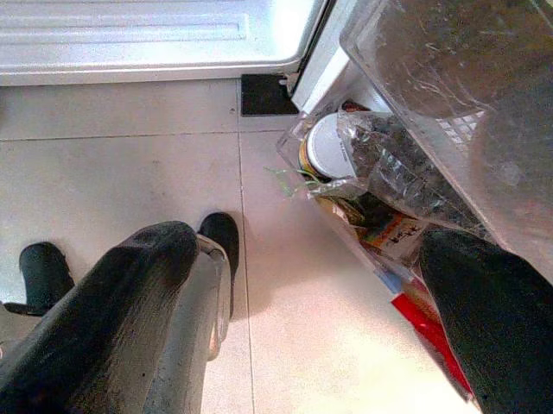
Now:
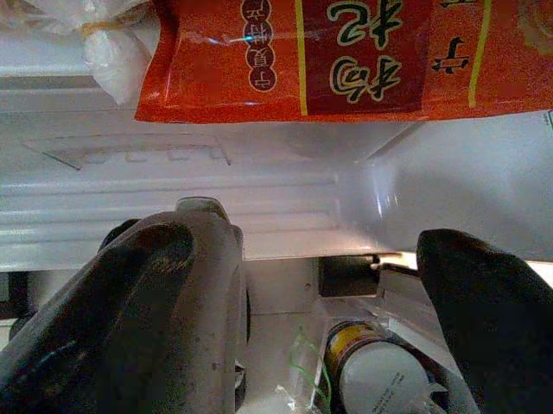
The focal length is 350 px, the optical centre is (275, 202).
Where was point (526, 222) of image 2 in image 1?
out of view
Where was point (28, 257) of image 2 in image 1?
out of view
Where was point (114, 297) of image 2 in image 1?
on the gripper
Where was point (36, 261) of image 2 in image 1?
out of view
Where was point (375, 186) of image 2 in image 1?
[275, 1]
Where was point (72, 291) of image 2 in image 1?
on the gripper
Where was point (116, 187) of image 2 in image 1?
out of view
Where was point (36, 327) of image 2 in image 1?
on the gripper
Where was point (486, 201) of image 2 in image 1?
out of view
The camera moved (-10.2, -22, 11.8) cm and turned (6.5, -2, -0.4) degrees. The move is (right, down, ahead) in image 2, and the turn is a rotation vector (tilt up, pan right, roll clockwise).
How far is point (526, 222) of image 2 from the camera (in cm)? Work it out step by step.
Same point in image 1: out of view, so can't triangulate
Estimated depth ≈ 21.1 cm
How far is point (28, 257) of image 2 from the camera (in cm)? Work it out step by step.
Same point in image 1: out of view, so can't triangulate
Estimated depth ≈ 42.2 cm
